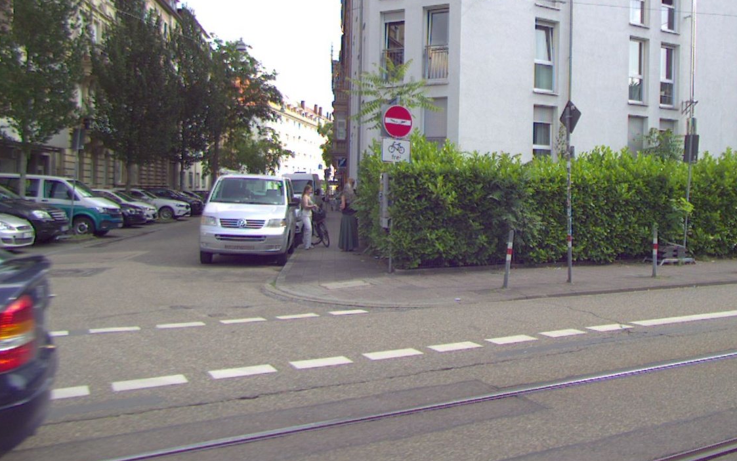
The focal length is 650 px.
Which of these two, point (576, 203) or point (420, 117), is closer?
point (576, 203)

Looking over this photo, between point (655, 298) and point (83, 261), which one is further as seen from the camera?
point (655, 298)

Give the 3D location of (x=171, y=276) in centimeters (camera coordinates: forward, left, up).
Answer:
(334, 97, -21)

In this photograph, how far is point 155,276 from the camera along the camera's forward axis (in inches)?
131

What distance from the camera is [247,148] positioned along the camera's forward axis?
210ft

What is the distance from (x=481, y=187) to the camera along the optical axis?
12.4 m

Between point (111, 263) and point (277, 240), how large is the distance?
35.4ft

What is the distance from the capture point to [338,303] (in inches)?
345

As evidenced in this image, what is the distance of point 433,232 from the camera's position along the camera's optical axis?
39.3ft

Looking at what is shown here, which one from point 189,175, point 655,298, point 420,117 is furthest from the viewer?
point 189,175

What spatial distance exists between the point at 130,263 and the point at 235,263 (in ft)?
33.7

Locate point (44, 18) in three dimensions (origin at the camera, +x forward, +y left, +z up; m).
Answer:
(20.12, 9.70, 6.16)

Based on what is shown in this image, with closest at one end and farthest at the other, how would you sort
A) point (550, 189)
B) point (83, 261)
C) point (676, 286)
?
point (83, 261) < point (676, 286) < point (550, 189)

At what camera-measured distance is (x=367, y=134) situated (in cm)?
2053

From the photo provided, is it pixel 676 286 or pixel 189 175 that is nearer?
pixel 676 286

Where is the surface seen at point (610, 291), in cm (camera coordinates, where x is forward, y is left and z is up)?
(972, -372, -90)

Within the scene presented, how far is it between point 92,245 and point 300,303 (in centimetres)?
559

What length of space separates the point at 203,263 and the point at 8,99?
408 inches

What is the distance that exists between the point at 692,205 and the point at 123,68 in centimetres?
2497

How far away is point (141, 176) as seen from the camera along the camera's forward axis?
4915cm

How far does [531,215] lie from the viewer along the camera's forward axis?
12855 mm

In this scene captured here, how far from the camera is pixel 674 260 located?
1391 centimetres

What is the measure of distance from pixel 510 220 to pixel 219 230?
19.6ft
